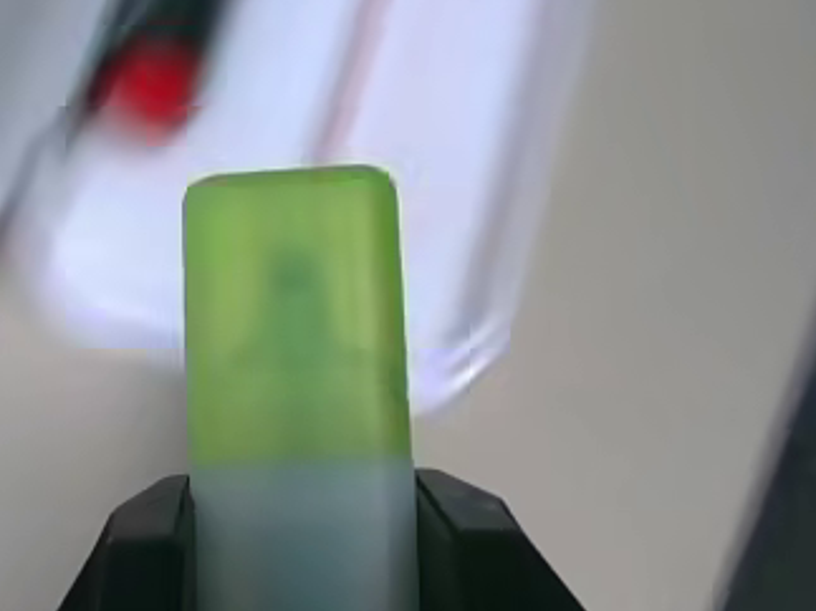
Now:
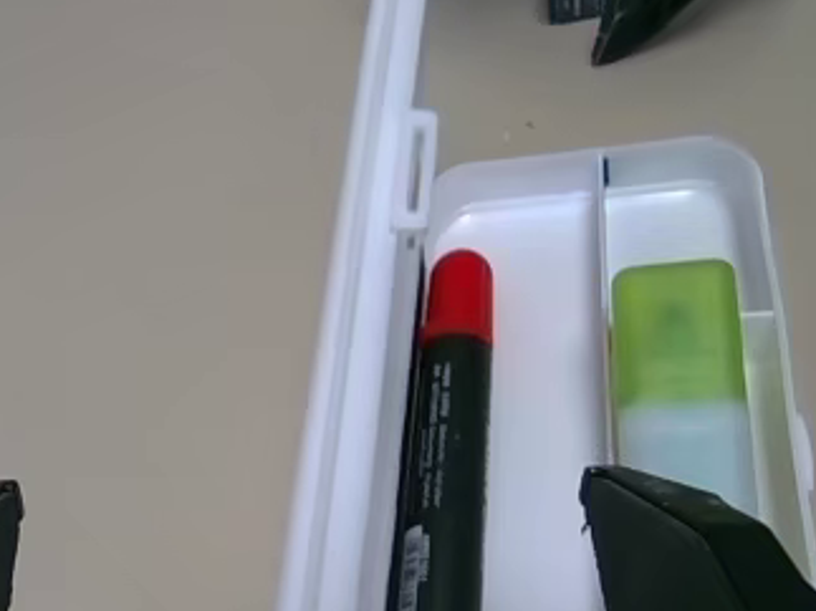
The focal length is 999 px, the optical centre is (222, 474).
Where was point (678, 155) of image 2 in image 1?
out of view
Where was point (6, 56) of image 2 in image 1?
out of view
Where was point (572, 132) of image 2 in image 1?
out of view
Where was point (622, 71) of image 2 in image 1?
out of view
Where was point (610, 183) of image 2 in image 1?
out of view
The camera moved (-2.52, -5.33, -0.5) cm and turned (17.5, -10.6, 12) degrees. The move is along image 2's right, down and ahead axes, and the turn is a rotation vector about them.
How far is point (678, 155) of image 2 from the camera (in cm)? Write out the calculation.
In image 1: out of view, so can't triangulate
Estimated depth ≈ 26.5 cm
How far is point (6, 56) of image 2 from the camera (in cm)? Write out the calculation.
In image 1: out of view, so can't triangulate
Estimated depth ≈ 41.5 cm
